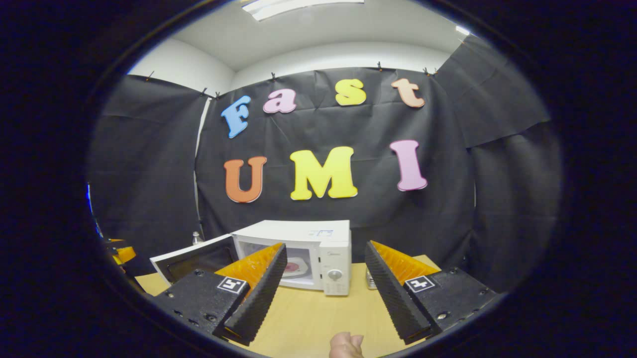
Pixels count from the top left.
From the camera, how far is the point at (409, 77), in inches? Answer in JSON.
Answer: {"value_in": 29.9}
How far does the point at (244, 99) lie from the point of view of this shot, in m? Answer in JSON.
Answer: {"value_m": 0.910}
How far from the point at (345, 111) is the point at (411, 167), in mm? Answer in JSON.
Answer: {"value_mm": 508}
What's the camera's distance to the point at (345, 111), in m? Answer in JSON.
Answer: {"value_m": 0.826}
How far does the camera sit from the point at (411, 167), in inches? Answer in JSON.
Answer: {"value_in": 28.5}
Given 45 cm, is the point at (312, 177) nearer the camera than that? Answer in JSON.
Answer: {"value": false}
